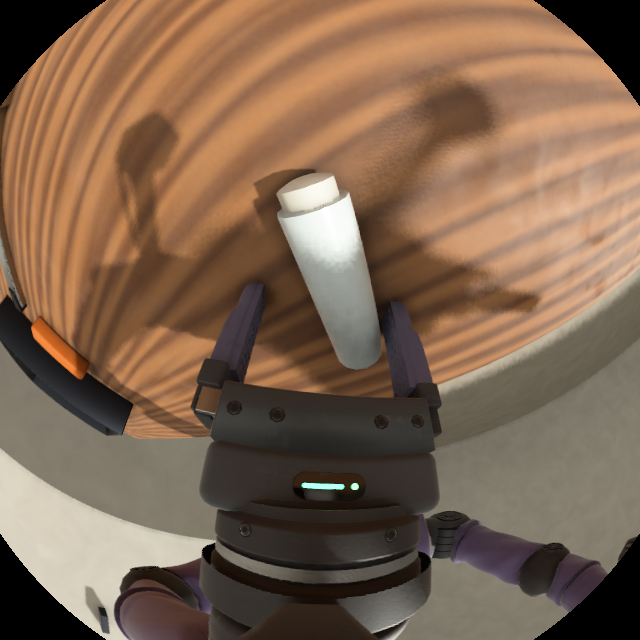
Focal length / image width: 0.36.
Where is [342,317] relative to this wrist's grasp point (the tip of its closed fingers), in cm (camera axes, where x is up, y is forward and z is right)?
(-0.9, -3.0, 0.6)

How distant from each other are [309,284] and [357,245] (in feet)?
0.084

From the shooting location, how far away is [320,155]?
0.076 metres

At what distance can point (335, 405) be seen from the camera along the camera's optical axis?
2.65 inches

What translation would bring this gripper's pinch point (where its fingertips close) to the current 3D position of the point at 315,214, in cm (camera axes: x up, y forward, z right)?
(2.4, -6.1, -0.5)

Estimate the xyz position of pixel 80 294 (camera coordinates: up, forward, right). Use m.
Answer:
(0.023, 0.131, -0.221)

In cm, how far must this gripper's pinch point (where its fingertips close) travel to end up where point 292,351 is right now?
5.3

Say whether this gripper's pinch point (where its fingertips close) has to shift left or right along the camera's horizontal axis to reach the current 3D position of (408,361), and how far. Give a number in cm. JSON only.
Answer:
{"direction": "right", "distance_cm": 3.6}

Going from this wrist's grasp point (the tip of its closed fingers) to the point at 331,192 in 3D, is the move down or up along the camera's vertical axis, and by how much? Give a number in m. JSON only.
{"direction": "up", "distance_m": 0.033}

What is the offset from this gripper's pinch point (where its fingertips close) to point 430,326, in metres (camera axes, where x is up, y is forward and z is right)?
(-0.014, 0.010, 0.069)

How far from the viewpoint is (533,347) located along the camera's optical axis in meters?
1.476

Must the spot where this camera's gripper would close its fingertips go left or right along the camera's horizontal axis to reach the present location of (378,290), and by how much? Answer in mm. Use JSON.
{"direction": "right", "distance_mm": 28}

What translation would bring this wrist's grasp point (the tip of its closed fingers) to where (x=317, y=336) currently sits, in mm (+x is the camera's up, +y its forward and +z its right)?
(-20, 21, -5)

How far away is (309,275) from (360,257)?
0.069 feet

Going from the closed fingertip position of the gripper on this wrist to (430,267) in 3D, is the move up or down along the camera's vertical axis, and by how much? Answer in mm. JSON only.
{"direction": "up", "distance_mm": 18}

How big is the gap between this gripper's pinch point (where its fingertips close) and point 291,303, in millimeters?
20

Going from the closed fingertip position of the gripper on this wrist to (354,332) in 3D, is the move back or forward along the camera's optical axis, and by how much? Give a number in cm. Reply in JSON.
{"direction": "back", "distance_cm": 2.3}

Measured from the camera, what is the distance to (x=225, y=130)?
0.217 feet

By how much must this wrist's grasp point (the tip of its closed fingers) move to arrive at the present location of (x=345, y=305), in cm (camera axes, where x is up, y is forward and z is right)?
(-0.4, -3.5, 0.7)

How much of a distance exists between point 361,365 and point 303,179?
0.318 ft
